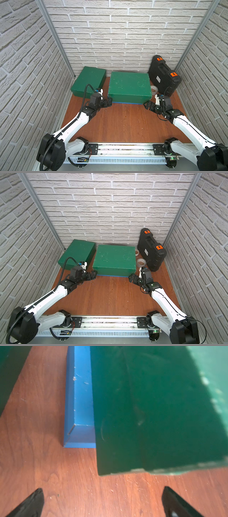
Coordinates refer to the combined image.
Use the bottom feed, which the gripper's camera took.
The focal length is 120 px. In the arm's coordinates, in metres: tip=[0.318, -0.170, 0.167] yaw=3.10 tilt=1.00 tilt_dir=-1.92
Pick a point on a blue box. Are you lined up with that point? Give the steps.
Blue box: pixel (79, 386)
Going straight down, the gripper lands at: (68, 488)
Offset right in the image ≈ -0.022 m (measured parallel to the ground, though from here the point appears right of the landing spot)
Offset up in the image ≈ 0.120 m
Image right, in the arm's axes = (cos(yaw), sin(yaw)) = (cos(3.10), sin(3.10)) = (-0.999, 0.042)
Image up, in the arm's axes = (-sin(yaw), cos(yaw)) = (-0.042, -0.999)
Move = offset right × image right + offset up × image up = -0.022 × (-0.999, 0.042) + 0.120 × (-0.042, -0.999) = (0.017, -0.121) m
Target = tip + move = (0.318, -0.170) + (0.017, -0.121) = (0.335, -0.291) m
Length of the move = √(0.017² + (-0.121)²) = 0.122 m
Lined up (within 0.02 m)? 0.122 ≥ 0.02, so no
